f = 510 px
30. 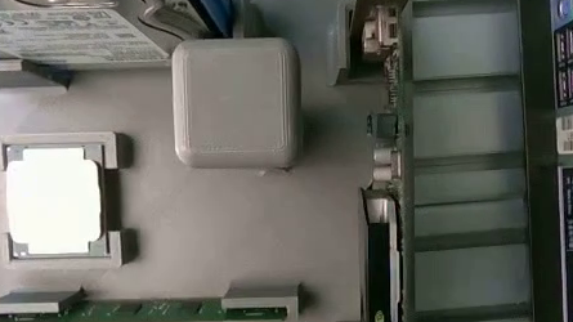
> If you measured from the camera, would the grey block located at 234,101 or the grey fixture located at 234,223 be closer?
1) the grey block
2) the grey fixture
1
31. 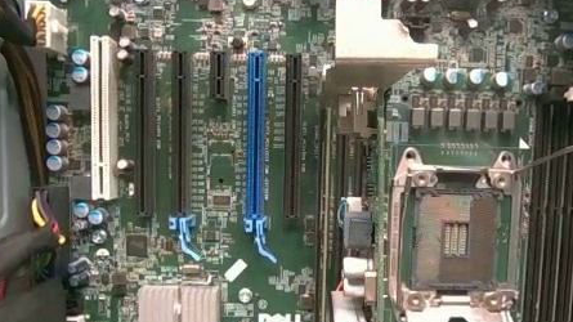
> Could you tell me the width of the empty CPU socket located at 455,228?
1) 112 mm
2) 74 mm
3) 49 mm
3
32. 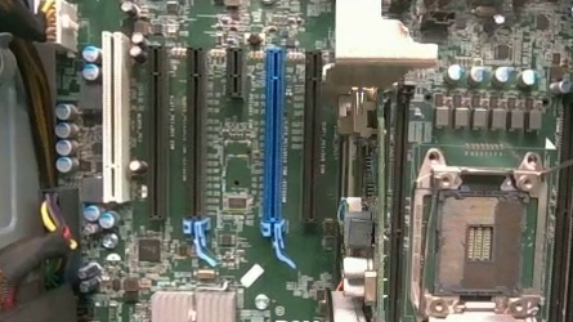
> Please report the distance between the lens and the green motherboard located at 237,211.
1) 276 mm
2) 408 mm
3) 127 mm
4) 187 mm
1
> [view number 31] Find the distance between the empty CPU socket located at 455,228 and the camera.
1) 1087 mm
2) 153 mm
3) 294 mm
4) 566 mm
3
